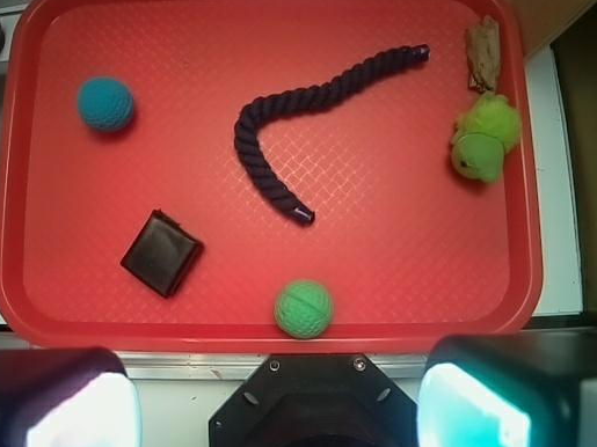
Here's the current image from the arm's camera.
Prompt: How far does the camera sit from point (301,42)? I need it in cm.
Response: 30.7 cm.

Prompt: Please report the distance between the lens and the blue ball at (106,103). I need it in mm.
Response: 262 mm.

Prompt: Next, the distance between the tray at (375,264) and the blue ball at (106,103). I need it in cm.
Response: 22.8 cm.

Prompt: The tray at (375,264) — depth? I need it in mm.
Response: 287 mm.

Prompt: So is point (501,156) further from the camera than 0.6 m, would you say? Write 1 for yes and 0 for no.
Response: 0

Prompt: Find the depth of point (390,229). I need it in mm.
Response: 291 mm.

